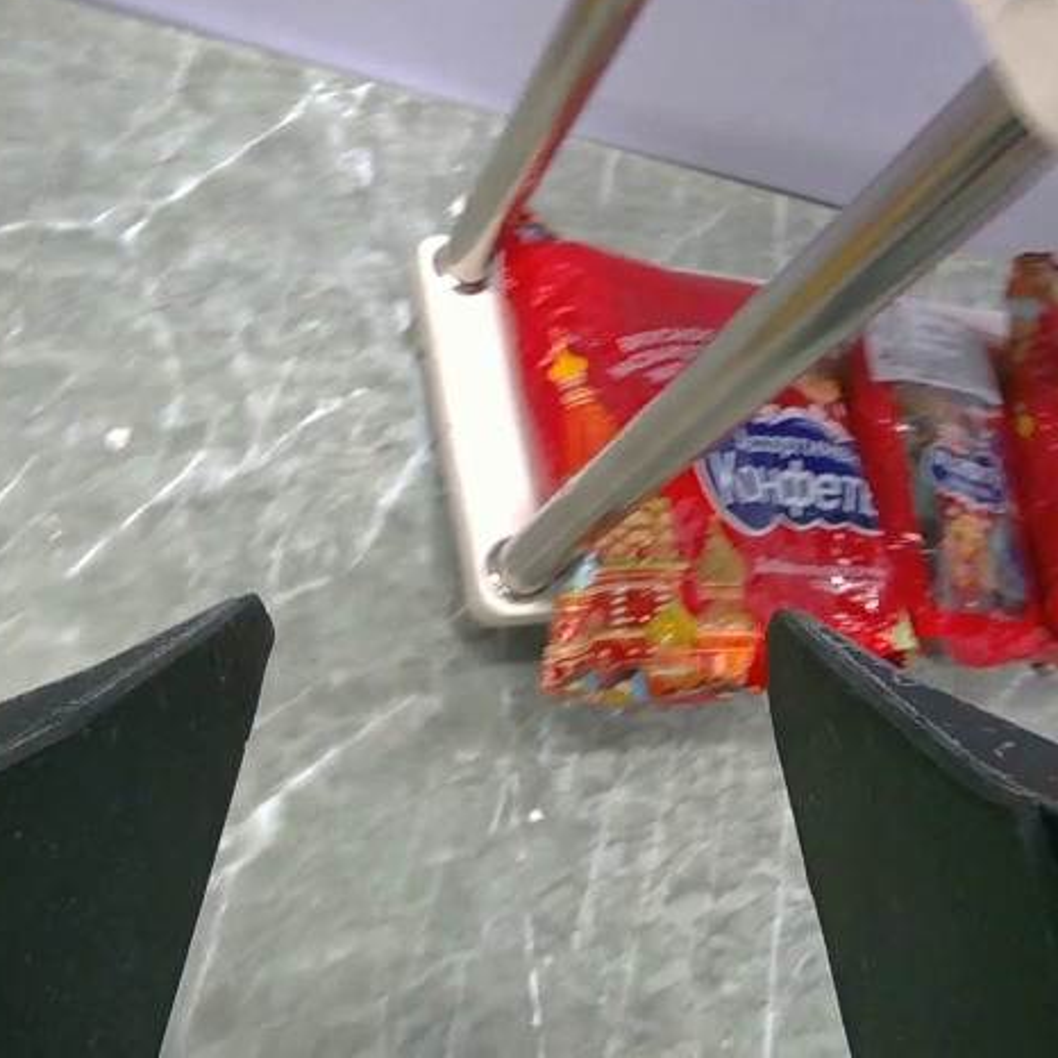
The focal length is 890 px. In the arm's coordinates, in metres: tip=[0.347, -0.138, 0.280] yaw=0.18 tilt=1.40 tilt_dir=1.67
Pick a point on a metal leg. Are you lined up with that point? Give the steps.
Metal leg: pixel (620, 1)
Where the gripper would land if lowered straight down: (254, 843)
Error right in the image ≈ 0.041 m
Error up in the image ≈ 0.243 m
Image right, in the arm's axes = (cos(yaw), sin(yaw)) = (cos(0.18), sin(0.18)) = (0.984, 0.179)
Image up, in the arm's axes = (-sin(yaw), cos(yaw)) = (-0.179, 0.984)
Move = error right × image right + error up × image up = 0.041 × (0.984, 0.179) + 0.243 × (-0.179, 0.984) = (-0.003, 0.246) m
New position = tip + move = (0.347, -0.138) + (-0.003, 0.246) = (0.344, 0.108) m
Distance to move = √((-0.003)² + 0.246²) = 0.246 m
Lined up (within 0.02 m)? 0.246 ≥ 0.02, so no
